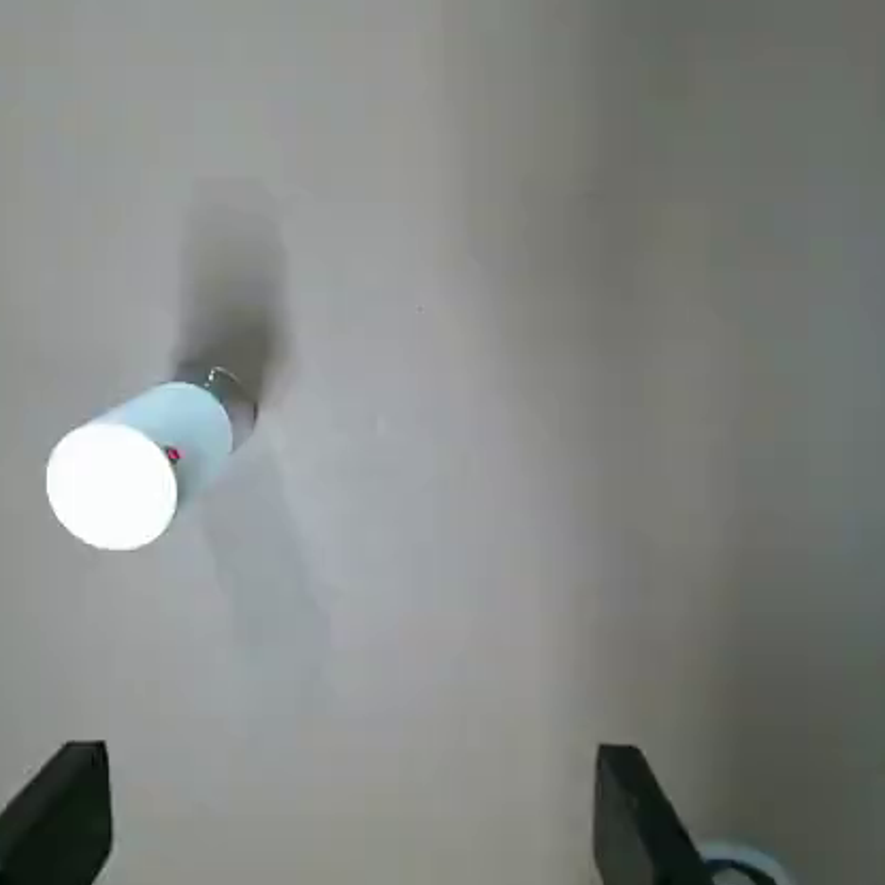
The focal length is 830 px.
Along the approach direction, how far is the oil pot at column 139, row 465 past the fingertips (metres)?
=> ~0.210 metres.
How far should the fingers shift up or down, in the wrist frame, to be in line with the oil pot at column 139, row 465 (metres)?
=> Up 0.034 metres.
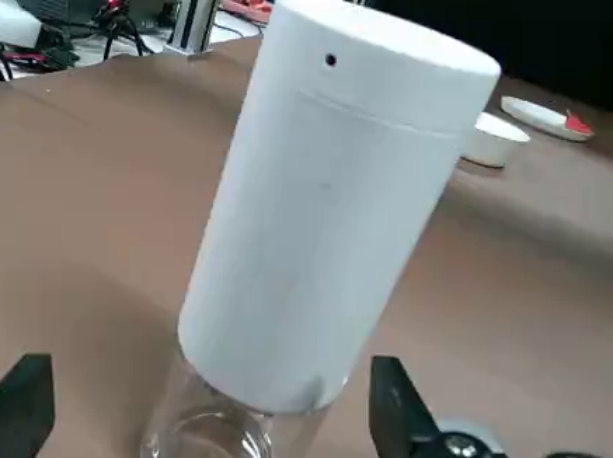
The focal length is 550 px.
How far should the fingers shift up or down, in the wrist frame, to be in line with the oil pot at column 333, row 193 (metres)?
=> Up 0.052 metres.
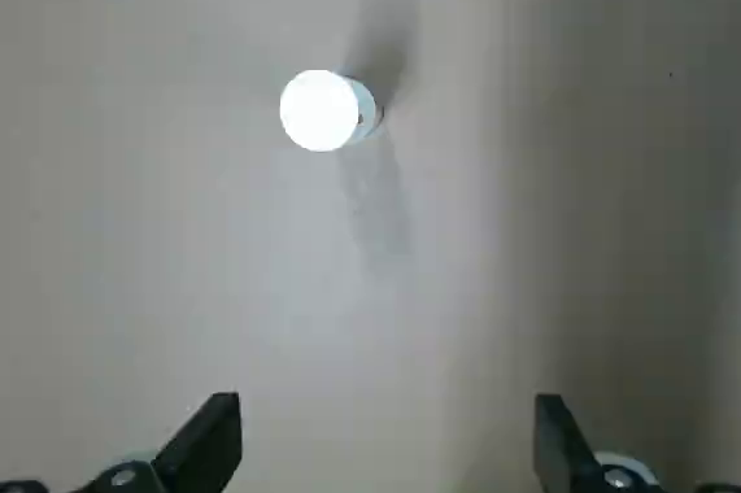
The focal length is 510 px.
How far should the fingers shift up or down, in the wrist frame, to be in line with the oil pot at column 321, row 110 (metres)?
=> Up 0.117 metres.
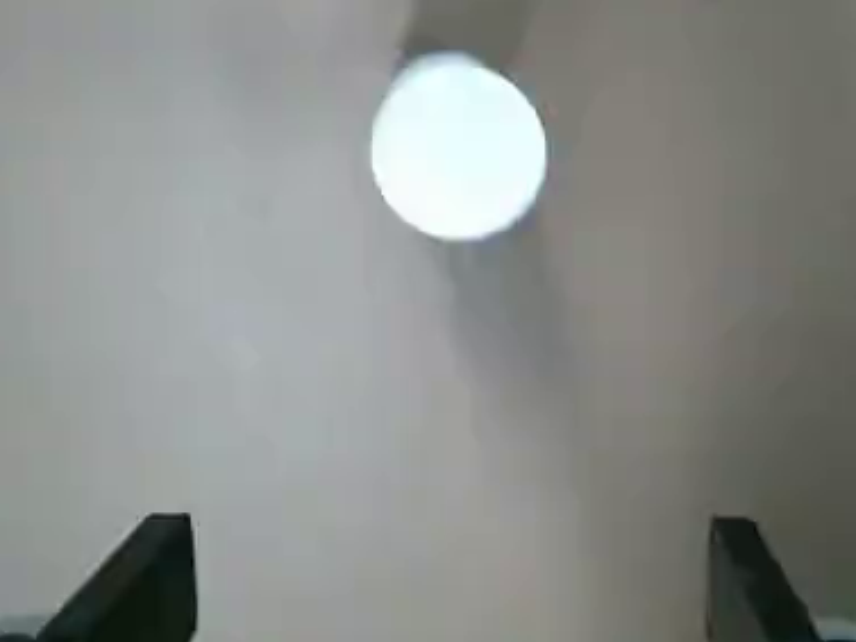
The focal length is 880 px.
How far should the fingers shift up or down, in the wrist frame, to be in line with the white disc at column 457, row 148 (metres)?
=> Up 0.064 metres.
